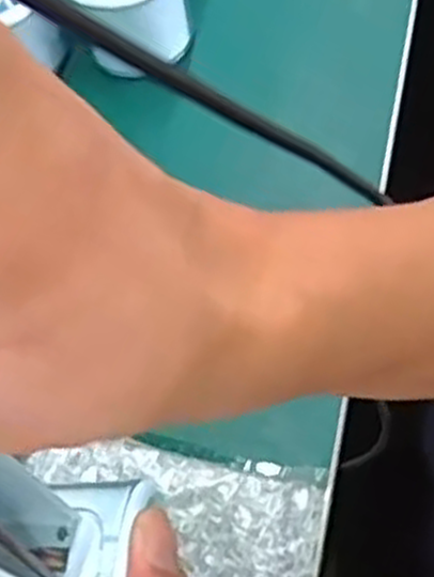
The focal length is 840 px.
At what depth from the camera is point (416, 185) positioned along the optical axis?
1.008 metres

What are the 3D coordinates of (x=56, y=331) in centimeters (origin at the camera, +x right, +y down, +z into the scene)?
(-2.2, 0.5, 11.9)

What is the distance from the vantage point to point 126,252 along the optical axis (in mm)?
124

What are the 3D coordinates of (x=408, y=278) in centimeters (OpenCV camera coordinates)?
(3.9, -0.2, 17.1)

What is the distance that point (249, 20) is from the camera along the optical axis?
44.2 centimetres

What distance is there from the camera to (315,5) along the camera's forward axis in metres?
0.443

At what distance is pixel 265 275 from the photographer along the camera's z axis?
14.5cm

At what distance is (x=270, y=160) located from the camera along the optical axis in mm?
444

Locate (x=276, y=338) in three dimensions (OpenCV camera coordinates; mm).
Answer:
(10, 8, 146)

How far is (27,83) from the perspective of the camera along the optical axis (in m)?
0.121

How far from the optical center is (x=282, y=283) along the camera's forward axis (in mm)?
147

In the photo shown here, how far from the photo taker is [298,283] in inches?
5.86

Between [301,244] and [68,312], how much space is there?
0.166ft
